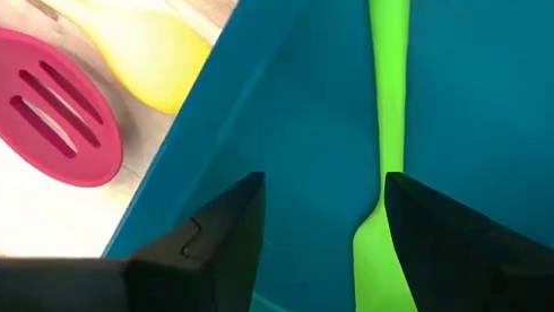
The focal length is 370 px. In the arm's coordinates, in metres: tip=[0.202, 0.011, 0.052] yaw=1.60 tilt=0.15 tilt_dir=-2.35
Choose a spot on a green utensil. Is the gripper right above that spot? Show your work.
Green utensil: at (383, 296)
Going straight down, the gripper lands at: (329, 130)
Gap right in the picture ≈ 0.029 m
Gap up in the picture ≈ -0.084 m
Picture right, in the arm's axes = (cos(yaw), sin(yaw)) = (cos(1.60), sin(1.60)) = (-0.029, 1.000)
Picture up, in the arm's axes = (-sin(yaw), cos(yaw)) = (-1.000, -0.029)
Move = gap right · picture right + gap up · picture up = 0.029 · (-0.029, 1.000) + (-0.084) · (-1.000, -0.029) = (0.083, 0.031) m
New position = tip + move = (0.202, 0.011) + (0.083, 0.031) = (0.285, 0.042) m
Distance to move = √(0.083² + 0.031²) = 0.089 m
Lined up (within 0.02 m)? 0.089 ≥ 0.02, so no
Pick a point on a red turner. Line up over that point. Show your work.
Red turner: at (22, 72)
Going straight down, the gripper lands at: (329, 130)
Gap right in the picture ≈ -0.142 m
Gap up in the picture ≈ 0.026 m
Picture right, in the arm's axes = (cos(yaw), sin(yaw)) = (cos(1.60), sin(1.60)) = (-0.029, 1.000)
Picture up, in the arm's axes = (-sin(yaw), cos(yaw)) = (-1.000, -0.029)
Move = gap right · picture right + gap up · picture up = -0.142 · (-0.029, 1.000) + 0.026 · (-1.000, -0.029) = (-0.022, -0.143) m
New position = tip + move = (0.202, 0.011) + (-0.022, -0.143) = (0.180, -0.132) m
Distance to move = √((-0.022)² + (-0.143)²) = 0.145 m
Lined up already (within 0.02 m)? 0.145 ≥ 0.02, so no
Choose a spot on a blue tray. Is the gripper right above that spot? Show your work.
Blue tray: at (531, 93)
Going straight down, the gripper lands at: (329, 130)
Gap right in the picture ≈ 0.087 m
Gap up in the picture ≈ 0.018 m
Picture right, in the arm's axes = (cos(yaw), sin(yaw)) = (cos(1.60), sin(1.60)) = (-0.029, 1.000)
Picture up, in the arm's axes = (-sin(yaw), cos(yaw)) = (-1.000, -0.029)
Move = gap right · picture right + gap up · picture up = 0.087 · (-0.029, 1.000) + 0.018 · (-1.000, -0.029) = (-0.021, 0.086) m
New position = tip + move = (0.202, 0.011) + (-0.021, 0.086) = (0.181, 0.097) m
Distance to move = √((-0.021)² + 0.086²) = 0.089 m
Lined up (within 0.02 m)? 0.089 ≥ 0.02, so no
